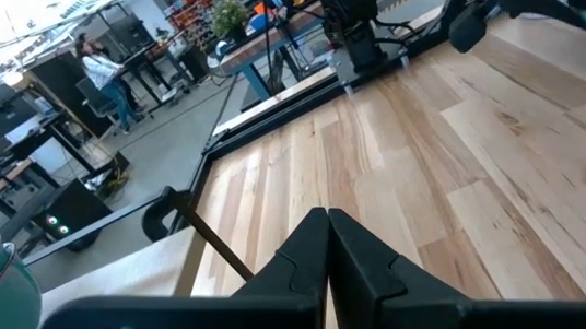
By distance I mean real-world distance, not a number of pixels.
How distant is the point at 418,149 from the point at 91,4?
563.4 centimetres

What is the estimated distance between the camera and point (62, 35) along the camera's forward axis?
4.772 metres

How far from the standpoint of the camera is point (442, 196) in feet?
1.130

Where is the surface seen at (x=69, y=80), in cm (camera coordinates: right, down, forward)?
(-268.9, -101.3, 428.4)

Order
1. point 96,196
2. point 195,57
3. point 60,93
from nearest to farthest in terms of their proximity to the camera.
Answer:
point 96,196, point 60,93, point 195,57

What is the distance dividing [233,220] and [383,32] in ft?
1.505

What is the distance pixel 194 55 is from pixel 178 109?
0.847m

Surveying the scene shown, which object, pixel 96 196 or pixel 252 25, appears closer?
pixel 252 25

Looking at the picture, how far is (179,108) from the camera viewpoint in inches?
198.81

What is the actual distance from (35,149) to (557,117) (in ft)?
14.224

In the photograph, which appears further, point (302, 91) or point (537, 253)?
point (302, 91)

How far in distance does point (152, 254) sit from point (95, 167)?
4.204 m

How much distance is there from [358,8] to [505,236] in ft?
1.416

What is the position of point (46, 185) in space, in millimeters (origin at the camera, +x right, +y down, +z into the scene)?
(-2470, 208, 3566)

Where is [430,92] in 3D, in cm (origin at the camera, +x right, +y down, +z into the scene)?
(19.8, -10.4, 50.6)

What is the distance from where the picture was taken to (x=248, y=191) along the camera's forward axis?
55.9 centimetres

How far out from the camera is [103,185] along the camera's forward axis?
12.632 feet

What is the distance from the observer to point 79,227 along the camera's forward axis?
3260mm

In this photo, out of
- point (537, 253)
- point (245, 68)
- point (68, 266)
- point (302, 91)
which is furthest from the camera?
point (68, 266)

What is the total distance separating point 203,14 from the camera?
200.51 inches

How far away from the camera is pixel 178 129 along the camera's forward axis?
4.466m

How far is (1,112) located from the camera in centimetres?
351.5

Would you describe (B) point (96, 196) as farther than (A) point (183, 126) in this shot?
No
